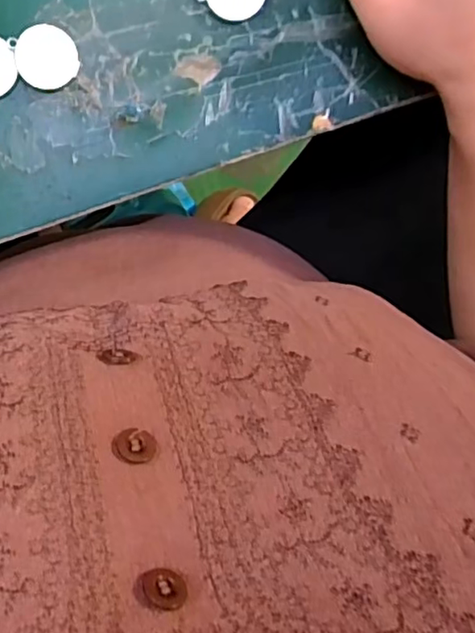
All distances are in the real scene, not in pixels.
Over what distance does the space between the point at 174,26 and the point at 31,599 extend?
0.844ft

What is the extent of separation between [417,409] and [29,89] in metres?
0.224

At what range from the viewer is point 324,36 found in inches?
11.93

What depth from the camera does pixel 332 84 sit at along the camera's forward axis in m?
0.308

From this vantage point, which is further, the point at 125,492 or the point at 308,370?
the point at 308,370

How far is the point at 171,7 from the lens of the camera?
0.936ft

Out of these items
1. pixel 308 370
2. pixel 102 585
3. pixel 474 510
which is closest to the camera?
pixel 102 585

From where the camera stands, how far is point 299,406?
21.6 cm

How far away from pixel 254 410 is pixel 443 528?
0.221 ft

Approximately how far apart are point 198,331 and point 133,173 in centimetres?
10.8

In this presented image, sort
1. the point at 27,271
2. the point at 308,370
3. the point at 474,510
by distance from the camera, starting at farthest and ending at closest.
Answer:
1. the point at 27,271
2. the point at 308,370
3. the point at 474,510

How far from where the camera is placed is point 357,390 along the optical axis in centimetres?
22.3

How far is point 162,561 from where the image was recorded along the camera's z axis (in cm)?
17.4

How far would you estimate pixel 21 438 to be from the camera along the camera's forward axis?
0.181 meters

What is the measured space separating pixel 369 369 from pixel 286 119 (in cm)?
14.4

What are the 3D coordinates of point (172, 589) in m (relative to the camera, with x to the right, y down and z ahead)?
(-0.019, 0.076, 0.167)

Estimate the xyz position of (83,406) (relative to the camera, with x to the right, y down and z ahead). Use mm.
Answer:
(-52, 30, 194)

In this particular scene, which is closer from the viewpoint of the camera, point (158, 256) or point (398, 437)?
point (398, 437)

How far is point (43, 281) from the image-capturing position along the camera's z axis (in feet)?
1.045

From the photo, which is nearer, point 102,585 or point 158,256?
point 102,585

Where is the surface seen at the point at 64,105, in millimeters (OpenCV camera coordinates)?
(-86, -105, 282)

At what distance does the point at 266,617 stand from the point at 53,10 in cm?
27.2

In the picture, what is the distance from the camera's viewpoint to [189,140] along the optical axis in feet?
0.981
